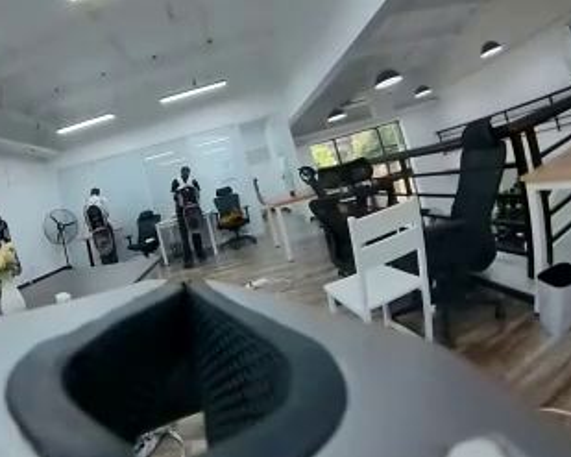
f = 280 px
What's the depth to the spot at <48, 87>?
11.0 ft

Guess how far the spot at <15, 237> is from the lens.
11.7 ft

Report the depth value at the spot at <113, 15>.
8.0 ft

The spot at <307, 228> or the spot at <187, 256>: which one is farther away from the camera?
the spot at <307, 228>

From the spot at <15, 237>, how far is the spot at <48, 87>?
9.7 ft

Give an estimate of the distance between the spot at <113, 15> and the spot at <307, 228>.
16.0 ft

